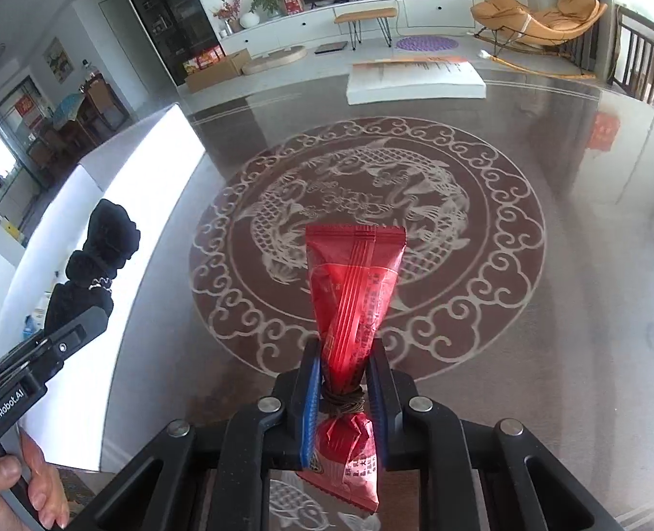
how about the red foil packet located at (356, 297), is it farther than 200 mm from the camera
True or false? false
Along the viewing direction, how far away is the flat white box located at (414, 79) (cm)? 35.5 cm
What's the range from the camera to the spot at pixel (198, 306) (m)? 0.263 m
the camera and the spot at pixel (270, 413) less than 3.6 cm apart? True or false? false
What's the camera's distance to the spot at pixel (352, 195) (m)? 0.285 m
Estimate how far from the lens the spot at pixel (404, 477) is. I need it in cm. 14.7 cm
